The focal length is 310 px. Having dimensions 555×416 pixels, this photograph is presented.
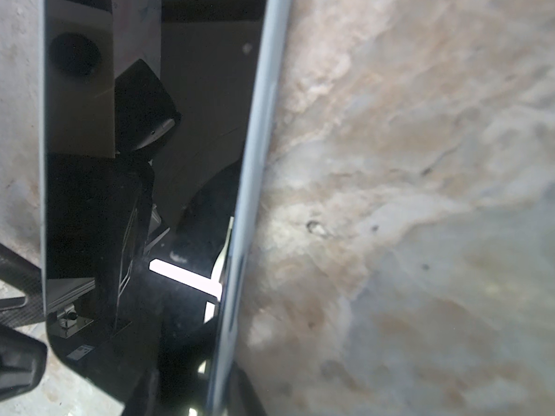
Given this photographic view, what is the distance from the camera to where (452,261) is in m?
0.08

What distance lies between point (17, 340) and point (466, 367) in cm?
11.5

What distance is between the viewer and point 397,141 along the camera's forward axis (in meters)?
0.08

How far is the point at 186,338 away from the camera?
9.1 cm

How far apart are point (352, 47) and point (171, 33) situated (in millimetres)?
46

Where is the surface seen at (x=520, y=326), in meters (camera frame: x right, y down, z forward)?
(0.045, 0.022, 0.077)

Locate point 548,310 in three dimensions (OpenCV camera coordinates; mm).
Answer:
(49, 18, 75)

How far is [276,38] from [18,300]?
13.0cm

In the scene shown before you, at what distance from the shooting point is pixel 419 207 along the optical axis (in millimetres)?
77

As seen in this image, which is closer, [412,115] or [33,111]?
[412,115]

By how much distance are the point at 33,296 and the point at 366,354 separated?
117mm

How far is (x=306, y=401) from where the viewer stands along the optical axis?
0.09 metres

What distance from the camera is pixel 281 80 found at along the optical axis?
0.08m

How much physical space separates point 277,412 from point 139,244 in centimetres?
6.2

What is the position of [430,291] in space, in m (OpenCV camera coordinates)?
(0.031, 0.017, 0.079)

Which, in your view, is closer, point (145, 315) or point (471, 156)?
point (471, 156)

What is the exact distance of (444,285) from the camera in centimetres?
7.8

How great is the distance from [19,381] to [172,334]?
0.164 ft

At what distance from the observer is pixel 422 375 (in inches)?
3.26

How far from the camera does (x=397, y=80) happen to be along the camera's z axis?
0.07 metres

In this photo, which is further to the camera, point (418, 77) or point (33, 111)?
point (33, 111)
